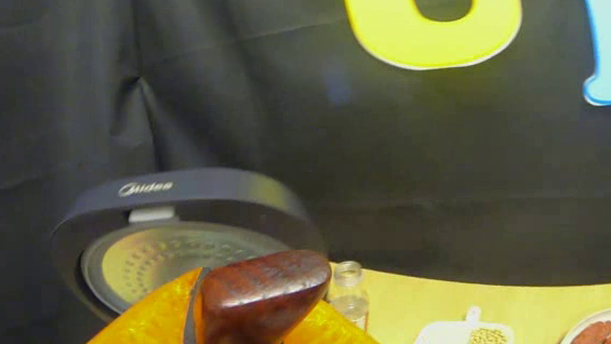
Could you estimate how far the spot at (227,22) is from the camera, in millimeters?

678 mm.

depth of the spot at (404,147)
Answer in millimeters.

625 mm.

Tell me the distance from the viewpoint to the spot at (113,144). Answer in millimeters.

802 mm.

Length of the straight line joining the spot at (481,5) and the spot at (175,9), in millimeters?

686 mm.

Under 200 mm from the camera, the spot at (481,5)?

No.

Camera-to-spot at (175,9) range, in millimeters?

719 mm.

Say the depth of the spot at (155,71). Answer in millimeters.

824 mm.

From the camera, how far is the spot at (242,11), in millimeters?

653 mm.

